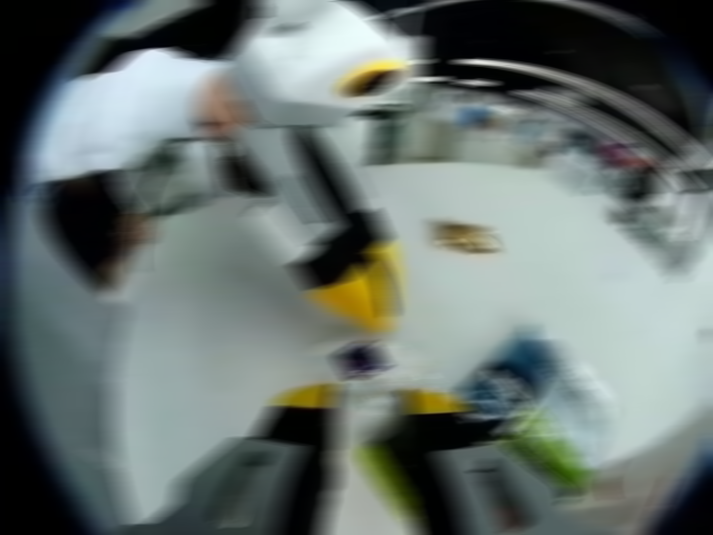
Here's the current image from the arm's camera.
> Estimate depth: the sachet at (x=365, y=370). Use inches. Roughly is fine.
5 inches
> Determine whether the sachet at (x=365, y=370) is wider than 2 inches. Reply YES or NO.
NO
